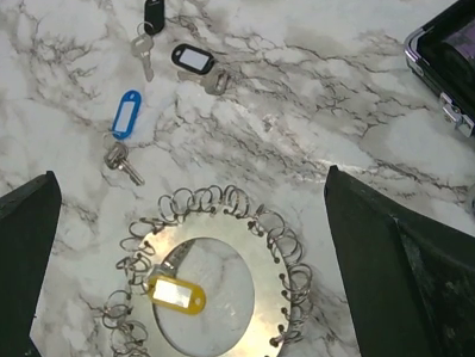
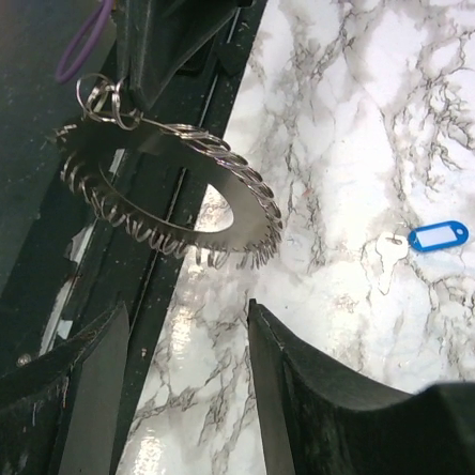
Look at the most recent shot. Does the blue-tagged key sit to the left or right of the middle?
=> right
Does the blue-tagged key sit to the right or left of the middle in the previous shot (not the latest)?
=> left
